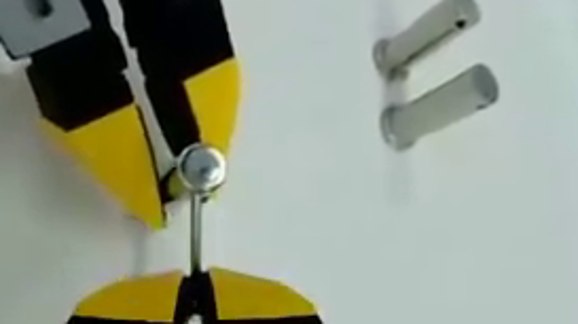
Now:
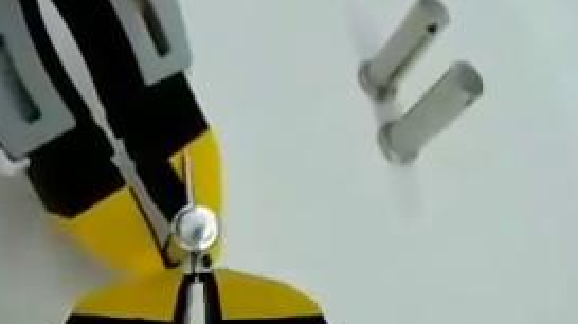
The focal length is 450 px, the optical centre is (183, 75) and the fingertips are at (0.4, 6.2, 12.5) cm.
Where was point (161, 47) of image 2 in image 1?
out of view
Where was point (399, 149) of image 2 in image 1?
[398, 135]
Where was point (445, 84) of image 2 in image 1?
[460, 83]
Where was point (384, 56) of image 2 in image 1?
[404, 38]
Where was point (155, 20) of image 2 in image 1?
out of view
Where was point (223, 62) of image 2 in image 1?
[255, 4]
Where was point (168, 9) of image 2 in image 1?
out of view
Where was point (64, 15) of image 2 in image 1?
out of view
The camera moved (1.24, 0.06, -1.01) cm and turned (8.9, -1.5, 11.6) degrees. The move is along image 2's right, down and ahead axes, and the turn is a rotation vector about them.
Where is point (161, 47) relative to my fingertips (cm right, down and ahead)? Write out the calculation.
Same point in image 1: out of view, so can't triangulate
Estimated depth ≈ 14.9 cm
Right of the camera = (x - centre x) * depth / focal length = (161 - 183) * 14.9 / 450 = -0.7 cm
Down from the camera = (y - centre y) * depth / focal length = (47 - 75) * 14.9 / 450 = -0.9 cm
From the fingertips = (right, down, depth) - fingertips = (-0.7, -0.9, 14.9) - (0.4, 6.2, 12.5) = (-1.1, -7.1, 2.4) cm
Is that point where the fingertips would close? no
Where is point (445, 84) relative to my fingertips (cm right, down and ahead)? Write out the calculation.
Same point in image 1: (460, 83)
Lens distortion: too large to triangulate
Estimated depth ≈ 17.7 cm
Right of the camera ≈ 11.7 cm
Down from the camera ≈ 0.4 cm
From the fingertips = (right, down, depth) - fingertips = (11.7, 0.4, 17.7) - (0.4, 6.2, 12.5) = (11.3, -5.8, 5.2) cm
Is that point where the fingertips would close? no
